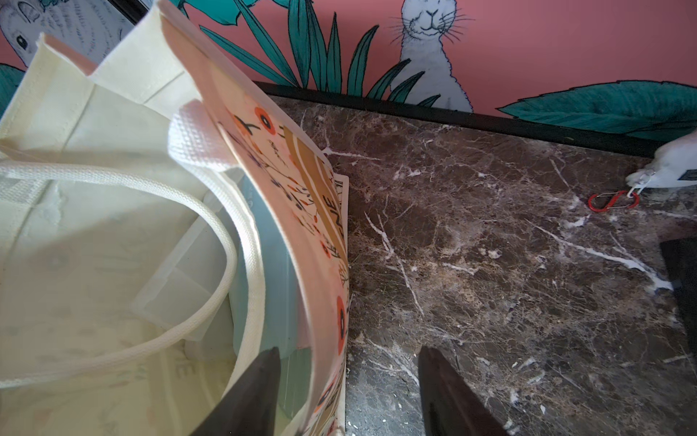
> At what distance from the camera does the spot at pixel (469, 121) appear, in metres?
0.391 m
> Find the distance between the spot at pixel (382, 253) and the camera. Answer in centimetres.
37.8 cm
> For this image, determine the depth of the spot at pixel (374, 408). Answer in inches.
13.3 in
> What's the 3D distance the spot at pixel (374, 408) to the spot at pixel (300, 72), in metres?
0.532 m
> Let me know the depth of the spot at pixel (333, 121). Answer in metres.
0.453 m
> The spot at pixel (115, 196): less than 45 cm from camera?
yes
